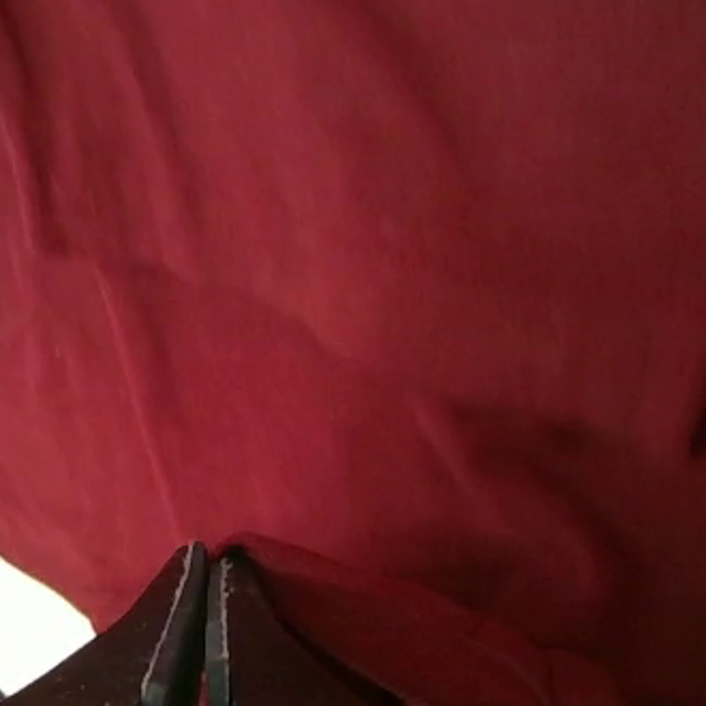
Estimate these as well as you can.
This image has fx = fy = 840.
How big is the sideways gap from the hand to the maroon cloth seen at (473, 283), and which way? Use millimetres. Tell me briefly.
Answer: Probably 45 mm to the right.
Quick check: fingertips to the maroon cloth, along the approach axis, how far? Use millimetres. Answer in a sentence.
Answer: That'd be 34 mm.
